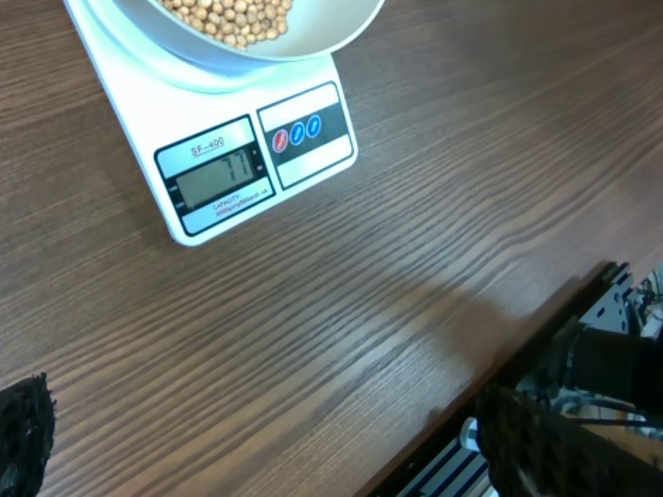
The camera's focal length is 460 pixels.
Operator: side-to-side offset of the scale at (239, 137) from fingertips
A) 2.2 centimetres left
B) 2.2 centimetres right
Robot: A
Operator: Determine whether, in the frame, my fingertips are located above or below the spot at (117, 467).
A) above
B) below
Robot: A
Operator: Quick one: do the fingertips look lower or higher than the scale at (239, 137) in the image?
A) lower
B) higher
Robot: A
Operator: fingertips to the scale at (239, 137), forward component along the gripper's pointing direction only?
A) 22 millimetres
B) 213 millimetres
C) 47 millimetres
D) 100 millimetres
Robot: B
